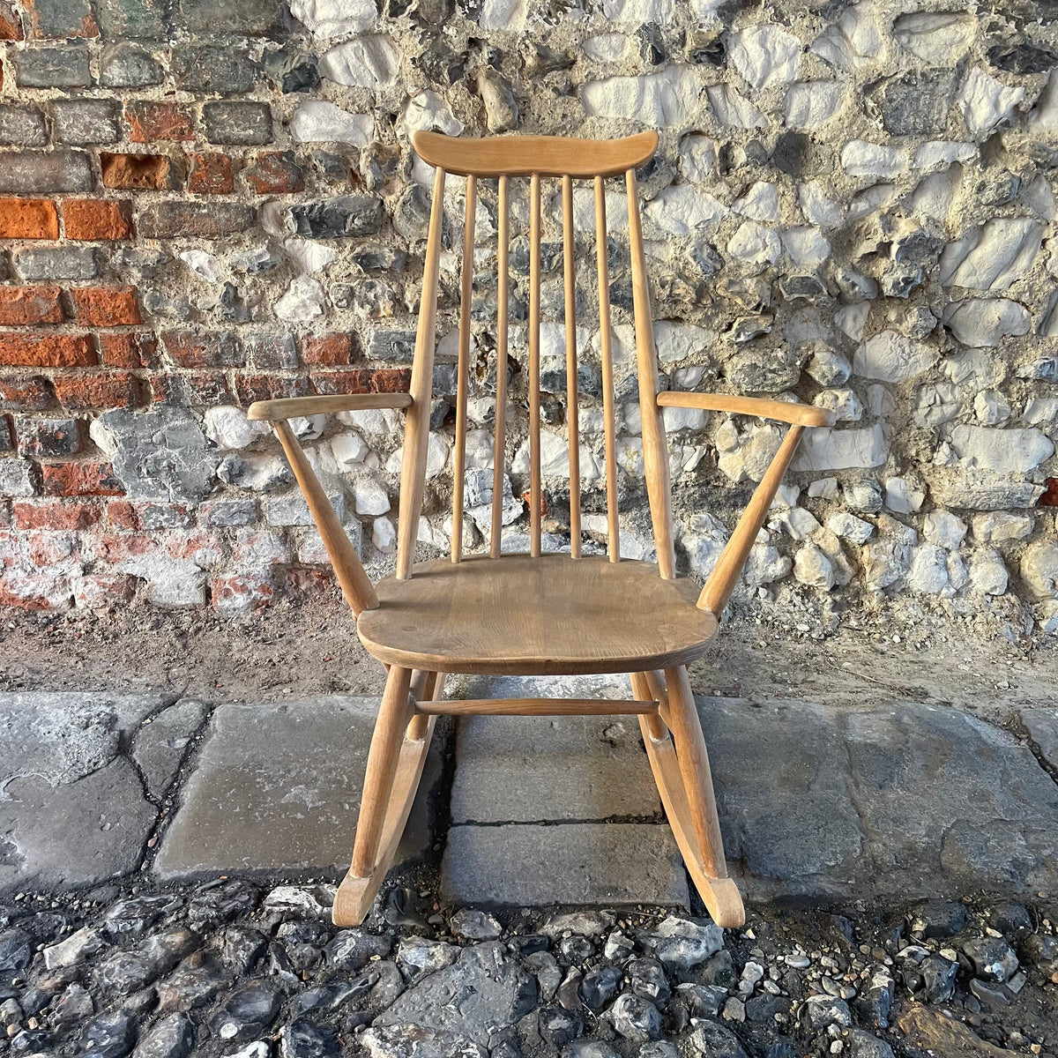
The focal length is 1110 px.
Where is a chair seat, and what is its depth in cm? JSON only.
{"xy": [538, 618], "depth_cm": 129.2}
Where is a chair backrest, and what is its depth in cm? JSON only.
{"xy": [416, 437], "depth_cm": 143.2}
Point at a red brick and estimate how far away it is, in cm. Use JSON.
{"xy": [364, 381], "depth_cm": 180.7}
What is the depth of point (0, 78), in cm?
166.6
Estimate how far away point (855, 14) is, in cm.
166.2
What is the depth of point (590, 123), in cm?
169.7
